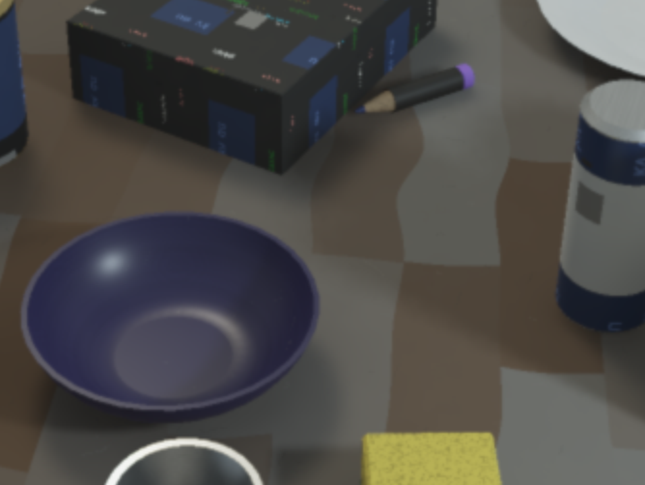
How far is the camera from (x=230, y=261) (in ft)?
2.861

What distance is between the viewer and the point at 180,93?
38.43 inches

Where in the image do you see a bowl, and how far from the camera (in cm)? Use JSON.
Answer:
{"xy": [170, 315], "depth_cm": 86.4}

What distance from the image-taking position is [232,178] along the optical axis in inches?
38.10

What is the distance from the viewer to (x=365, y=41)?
101.3 cm
